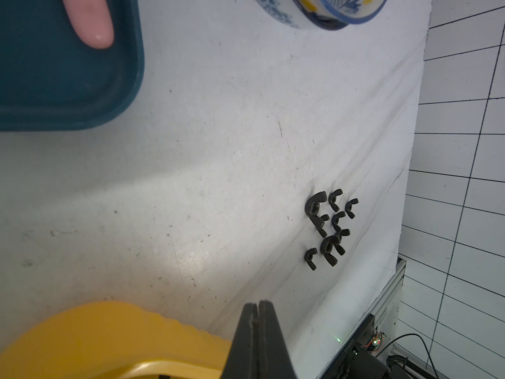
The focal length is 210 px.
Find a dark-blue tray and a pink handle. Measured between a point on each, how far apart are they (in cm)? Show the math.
Dark-blue tray: at (38, 82), depth ≈ 8.8 cm
Pink handle: at (90, 23), depth ≈ 8.8 cm
Difference in the image plane ≈ 3.1 cm
Depth difference = 8.8 - 8.8 = 0.0 cm
Straight-line distance = √(difference in the image plane² + depth difference²) = √(3.1² + 0.0²) = 3.1 cm
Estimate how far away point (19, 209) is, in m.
0.096
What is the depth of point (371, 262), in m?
0.446
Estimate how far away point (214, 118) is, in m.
0.149
